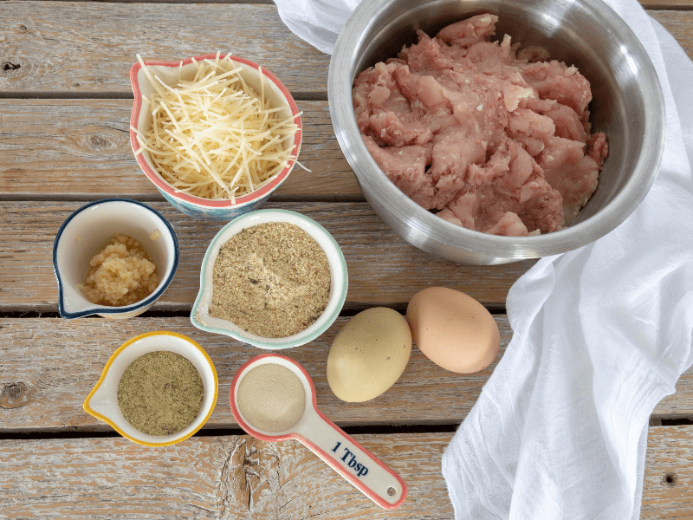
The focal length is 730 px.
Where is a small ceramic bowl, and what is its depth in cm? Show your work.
Location: (145, 122)
Opposite edges: (144, 61), (265, 200)
Size in pixels = √((265 − 144)² + (200 − 61)²) = 184 px
Actual size ≈ 10.6 cm
Depth = focal length × actual size / size in pixels = 730 × 10.6 / 184 = 42.1 cm
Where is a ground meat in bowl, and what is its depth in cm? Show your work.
Location: (482, 130)
Opposite edges: (361, 73), (597, 182)
Size in pixels = √((597 − 361)² + (182 − 73)²) = 260 px
Actual size ≈ 15.3 cm
Depth = focal length × actual size / size in pixels = 730 × 15.3 / 260 = 43.0 cm
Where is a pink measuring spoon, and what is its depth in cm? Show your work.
Location: (320, 435)
Opposite edges: (239, 369), (402, 501)
Size in pixels = √((402 − 239)² + (501 − 369)²) = 210 px
Actual size ≈ 12.6 cm
Depth = focal length × actual size / size in pixels = 730 × 12.6 / 210 = 43.8 cm
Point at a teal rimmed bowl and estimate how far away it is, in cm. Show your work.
Location: (236, 331)
Opposite edges: (193, 305), (344, 260)
Size in pixels = √((344 − 193)² + (305 − 260)²) = 158 px
Actual size ≈ 9.1 cm
Depth = focal length × actual size / size in pixels = 730 × 9.1 / 158 = 42.0 cm
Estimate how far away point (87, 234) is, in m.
0.426
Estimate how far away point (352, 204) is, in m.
0.476
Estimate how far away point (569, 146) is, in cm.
43.1
